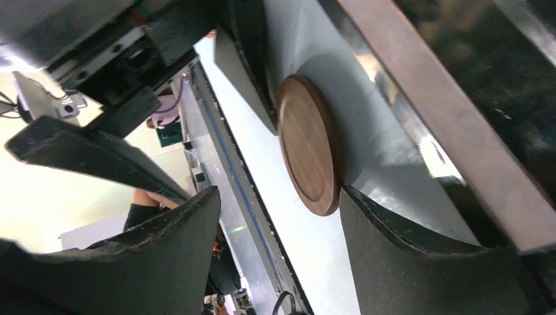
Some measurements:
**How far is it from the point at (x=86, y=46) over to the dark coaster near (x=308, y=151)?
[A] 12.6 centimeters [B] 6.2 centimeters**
A

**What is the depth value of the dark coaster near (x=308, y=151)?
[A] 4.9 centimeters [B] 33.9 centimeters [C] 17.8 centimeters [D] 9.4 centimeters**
C

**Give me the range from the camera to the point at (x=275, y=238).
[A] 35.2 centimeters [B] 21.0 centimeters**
A

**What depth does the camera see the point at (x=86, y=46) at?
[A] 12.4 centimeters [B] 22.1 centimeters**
A

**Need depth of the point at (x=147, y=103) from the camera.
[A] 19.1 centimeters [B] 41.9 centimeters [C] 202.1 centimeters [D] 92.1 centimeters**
A

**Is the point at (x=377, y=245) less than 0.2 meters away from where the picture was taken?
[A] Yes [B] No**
A

